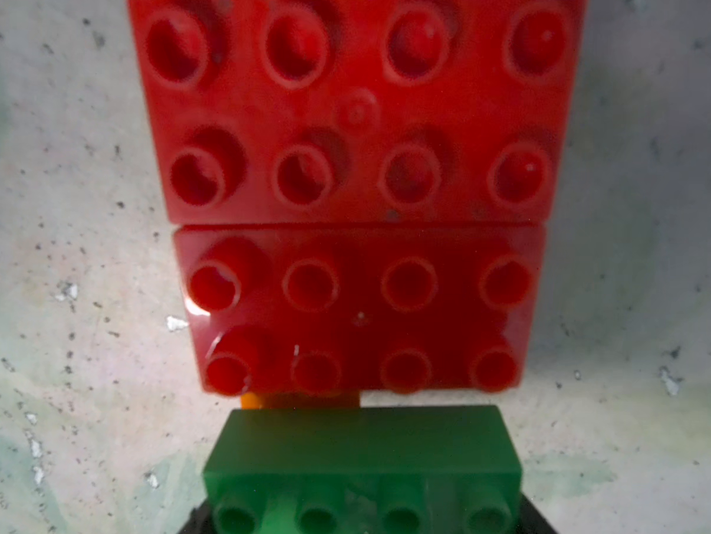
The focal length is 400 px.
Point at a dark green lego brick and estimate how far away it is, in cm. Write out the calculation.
Pixel: (370, 495)
Endpoints: (210, 500), (519, 500)
Size in pixels = 519 - 210 = 309 px
Real size ≈ 5.8 cm
Depth = focal length * real size / size in pixels = 400 * 5.8 / 309 = 7.5 cm
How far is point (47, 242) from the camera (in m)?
0.109
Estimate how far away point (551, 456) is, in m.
0.133
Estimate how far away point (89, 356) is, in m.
0.123
